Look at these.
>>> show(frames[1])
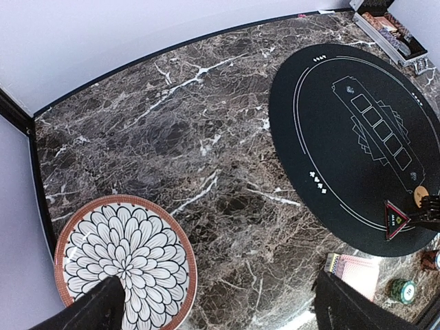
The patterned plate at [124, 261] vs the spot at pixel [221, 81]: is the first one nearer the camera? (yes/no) yes
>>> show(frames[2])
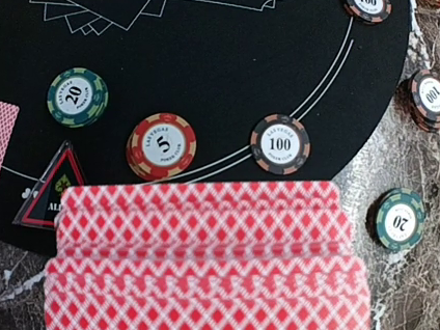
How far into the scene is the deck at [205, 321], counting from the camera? ~5.9 cm
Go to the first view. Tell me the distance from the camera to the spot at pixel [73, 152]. ~36.1 cm
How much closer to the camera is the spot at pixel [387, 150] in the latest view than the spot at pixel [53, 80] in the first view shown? 14.0 cm
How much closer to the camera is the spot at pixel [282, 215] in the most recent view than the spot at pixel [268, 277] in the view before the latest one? 22.7 cm
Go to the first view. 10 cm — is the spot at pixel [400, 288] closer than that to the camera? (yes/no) no
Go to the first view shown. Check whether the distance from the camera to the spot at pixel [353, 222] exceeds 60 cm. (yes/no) no
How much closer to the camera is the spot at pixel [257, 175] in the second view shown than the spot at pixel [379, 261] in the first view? 6.8 cm
